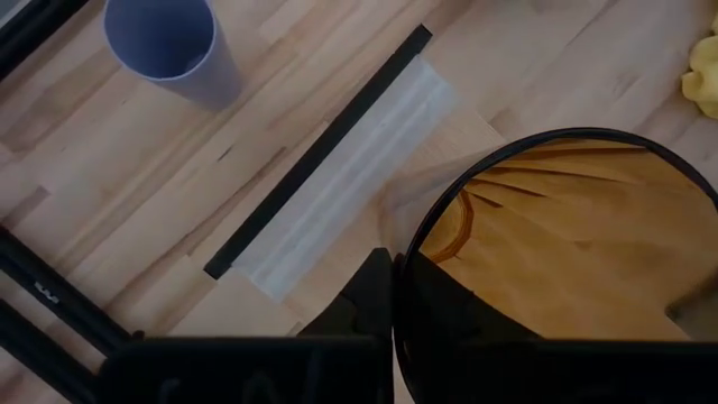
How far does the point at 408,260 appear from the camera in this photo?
9.3 cm

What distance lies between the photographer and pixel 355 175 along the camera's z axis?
259 millimetres

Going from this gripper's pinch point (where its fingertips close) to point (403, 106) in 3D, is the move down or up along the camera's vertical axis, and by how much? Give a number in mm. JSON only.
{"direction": "up", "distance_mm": 90}

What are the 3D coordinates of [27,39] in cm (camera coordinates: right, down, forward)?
(-32.7, -16.2, 35.3)

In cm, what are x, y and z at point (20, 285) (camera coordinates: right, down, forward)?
(-33.8, 7.9, 35.6)

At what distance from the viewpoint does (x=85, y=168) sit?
14.66 inches

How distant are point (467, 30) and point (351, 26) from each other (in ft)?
0.44

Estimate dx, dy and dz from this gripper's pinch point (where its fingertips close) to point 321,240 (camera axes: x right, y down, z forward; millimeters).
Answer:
(-38, 6, 147)

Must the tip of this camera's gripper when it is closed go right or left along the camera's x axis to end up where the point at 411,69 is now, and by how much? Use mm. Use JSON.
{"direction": "right", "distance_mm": 26}

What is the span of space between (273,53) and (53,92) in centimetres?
22.6

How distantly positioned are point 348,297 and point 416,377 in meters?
0.03

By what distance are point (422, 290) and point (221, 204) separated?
0.35 meters

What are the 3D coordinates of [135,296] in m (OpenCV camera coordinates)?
(-0.240, 0.097, 0.382)

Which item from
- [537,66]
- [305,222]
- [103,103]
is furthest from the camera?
[537,66]

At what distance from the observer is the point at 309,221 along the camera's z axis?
0.26m

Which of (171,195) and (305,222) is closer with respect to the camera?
(305,222)

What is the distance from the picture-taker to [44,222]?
36.9cm

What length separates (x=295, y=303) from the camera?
255 millimetres

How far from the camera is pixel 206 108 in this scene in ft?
1.26

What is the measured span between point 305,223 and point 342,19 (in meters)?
0.26

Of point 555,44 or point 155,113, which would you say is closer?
point 155,113

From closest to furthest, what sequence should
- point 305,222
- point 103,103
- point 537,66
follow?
1. point 305,222
2. point 103,103
3. point 537,66

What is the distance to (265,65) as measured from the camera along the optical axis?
1.280 ft

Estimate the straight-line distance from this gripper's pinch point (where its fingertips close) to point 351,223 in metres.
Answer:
0.15

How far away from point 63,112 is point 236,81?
0.600 feet

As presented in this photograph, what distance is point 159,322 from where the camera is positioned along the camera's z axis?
386 mm

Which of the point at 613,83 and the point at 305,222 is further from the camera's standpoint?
the point at 613,83
